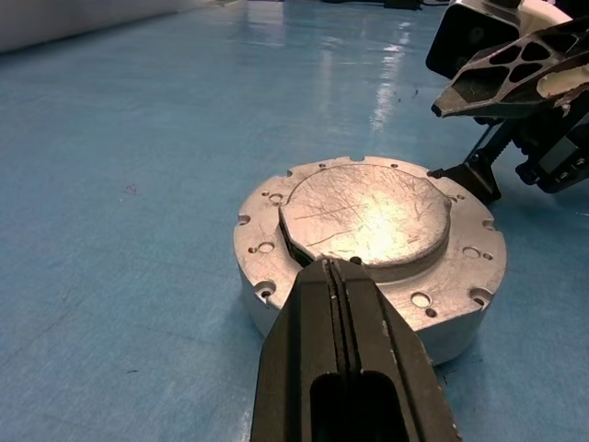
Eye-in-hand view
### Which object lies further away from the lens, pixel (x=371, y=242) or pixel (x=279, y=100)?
pixel (x=279, y=100)

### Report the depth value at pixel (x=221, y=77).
approximately 37.7 centimeters

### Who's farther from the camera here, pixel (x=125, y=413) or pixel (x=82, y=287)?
pixel (x=82, y=287)

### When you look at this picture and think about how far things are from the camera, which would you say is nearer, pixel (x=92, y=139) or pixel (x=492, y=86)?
pixel (x=492, y=86)

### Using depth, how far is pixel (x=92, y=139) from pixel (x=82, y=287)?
approximately 15.5 centimeters

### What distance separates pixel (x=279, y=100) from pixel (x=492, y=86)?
approximately 22.5 centimeters

